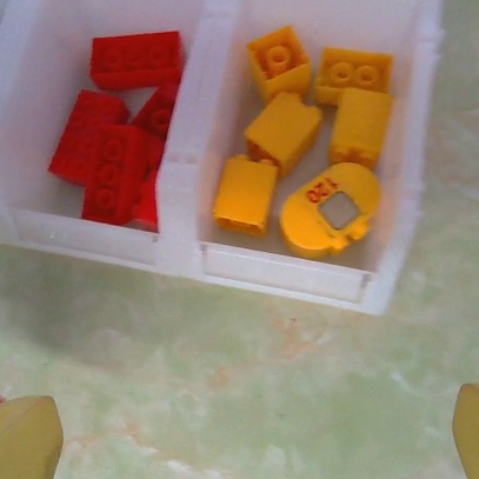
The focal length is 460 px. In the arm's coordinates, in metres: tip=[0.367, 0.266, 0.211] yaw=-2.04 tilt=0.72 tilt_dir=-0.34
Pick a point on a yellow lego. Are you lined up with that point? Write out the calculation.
Yellow lego: pixel (326, 217)
Where the gripper would land if lowered straight down: (292, 380)
Offset right in the image ≈ 0.025 m
Offset up in the image ≈ 0.092 m
Image right, in the arm's axes = (cos(yaw), sin(yaw)) = (cos(-2.04), sin(-2.04)) = (-0.452, -0.892)
Image up, in the arm's axes = (-sin(yaw), cos(yaw)) = (0.892, -0.452)
Move = offset right · image right + offset up · image up = 0.025 · (-0.452, -0.892) + 0.092 · (0.892, -0.452) = (0.071, -0.064) m
Goal = tip + move = (0.367, 0.266) + (0.071, -0.064) = (0.438, 0.202) m
Length of the move = √(0.071² + (-0.064)²) = 0.096 m
Lined up (within 0.02 m)? 0.096 ≥ 0.02, so no
